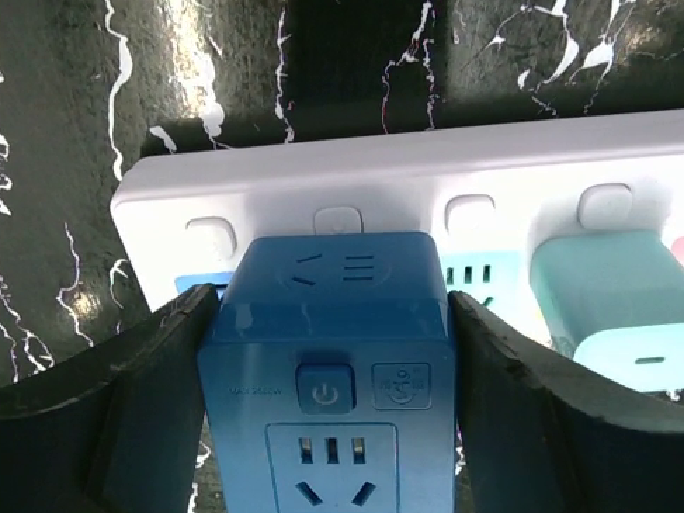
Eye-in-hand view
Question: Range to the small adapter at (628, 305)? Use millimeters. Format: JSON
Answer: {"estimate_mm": 148}

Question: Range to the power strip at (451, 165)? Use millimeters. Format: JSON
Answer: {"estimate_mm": 162}

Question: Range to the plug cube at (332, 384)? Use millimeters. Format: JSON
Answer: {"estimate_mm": 122}

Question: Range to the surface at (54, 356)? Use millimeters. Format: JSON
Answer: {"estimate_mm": 258}

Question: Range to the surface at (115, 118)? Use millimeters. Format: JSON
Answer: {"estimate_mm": 184}

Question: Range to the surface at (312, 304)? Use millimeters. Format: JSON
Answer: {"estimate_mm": 132}

